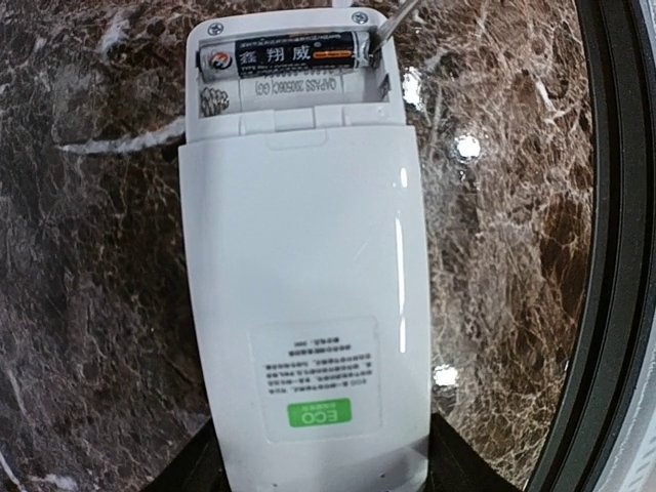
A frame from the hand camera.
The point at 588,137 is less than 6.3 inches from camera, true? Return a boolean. true
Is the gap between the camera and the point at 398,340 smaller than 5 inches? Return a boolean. true
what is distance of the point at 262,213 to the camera 3.0 inches
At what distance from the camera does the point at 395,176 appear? 3.1 inches
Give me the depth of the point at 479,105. 3.7 inches
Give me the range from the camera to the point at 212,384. 3.0 inches
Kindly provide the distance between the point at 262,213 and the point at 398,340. 1.7 inches
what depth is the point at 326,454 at 3.0 inches
